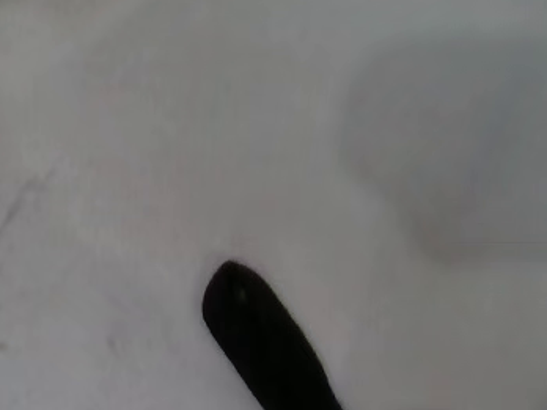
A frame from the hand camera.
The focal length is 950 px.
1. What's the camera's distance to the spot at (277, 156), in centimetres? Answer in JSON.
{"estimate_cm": 22.3}
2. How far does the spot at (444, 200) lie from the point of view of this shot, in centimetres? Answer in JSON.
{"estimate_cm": 23.1}
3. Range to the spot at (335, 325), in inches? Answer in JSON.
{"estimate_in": 8.7}
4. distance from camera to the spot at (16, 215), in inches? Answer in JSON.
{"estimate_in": 8.3}
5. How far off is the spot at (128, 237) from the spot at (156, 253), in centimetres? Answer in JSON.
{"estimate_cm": 0.7}
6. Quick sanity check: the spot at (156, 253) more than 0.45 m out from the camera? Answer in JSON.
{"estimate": false}
